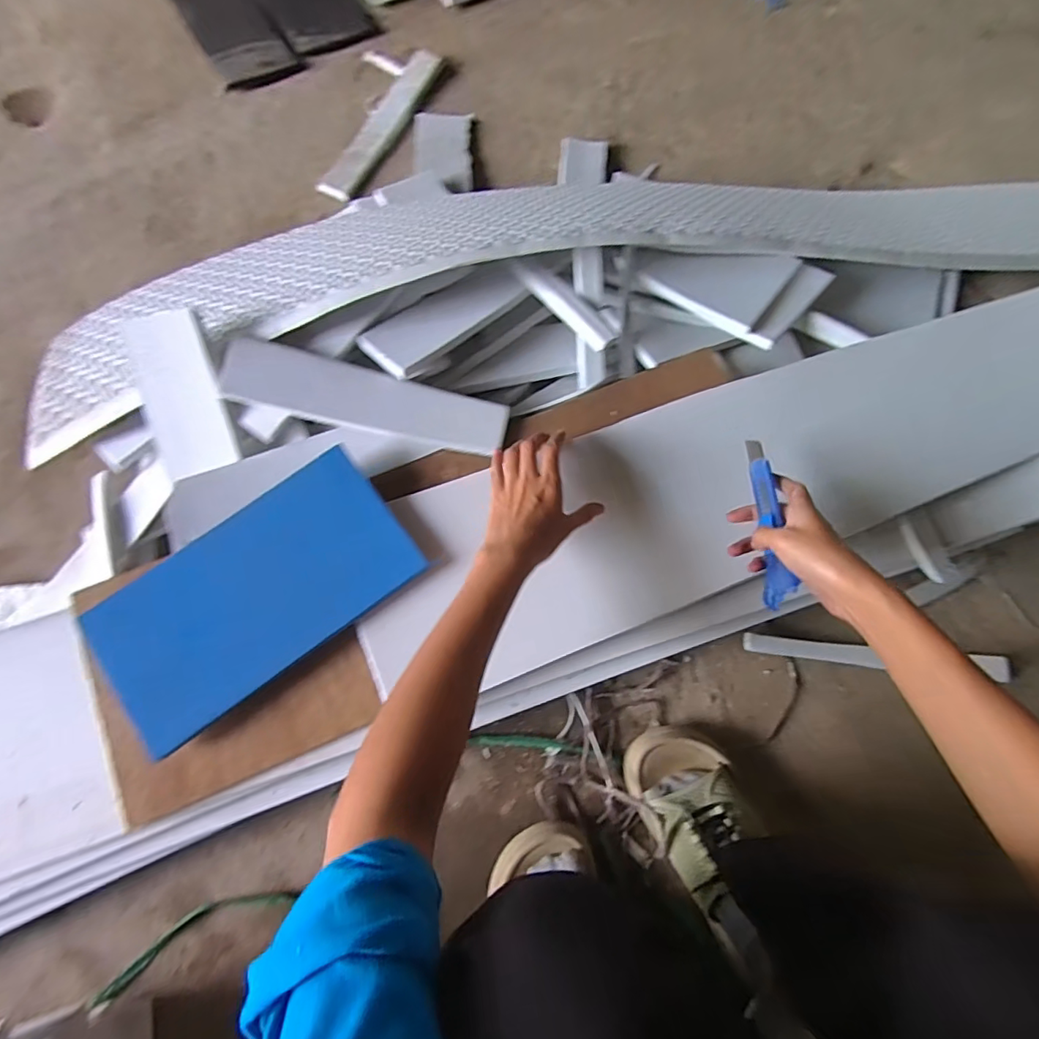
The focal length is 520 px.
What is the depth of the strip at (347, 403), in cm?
54.9
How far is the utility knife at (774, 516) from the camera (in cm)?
46.5
